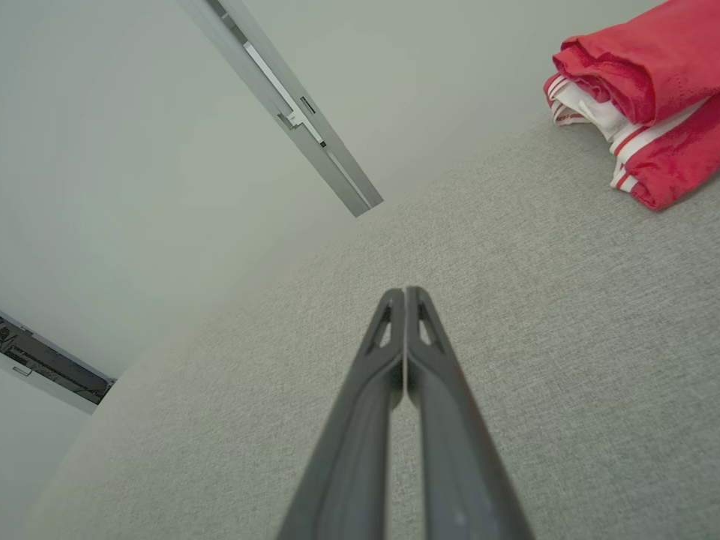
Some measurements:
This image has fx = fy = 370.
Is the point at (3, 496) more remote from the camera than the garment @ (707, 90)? yes
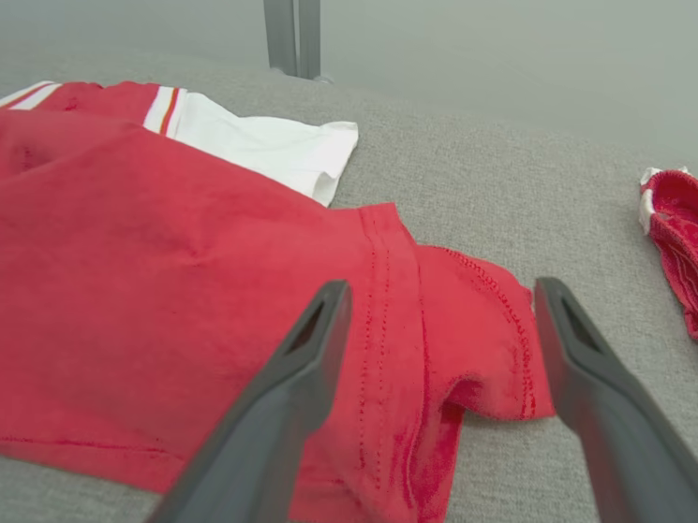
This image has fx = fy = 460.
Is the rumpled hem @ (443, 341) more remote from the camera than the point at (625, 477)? yes
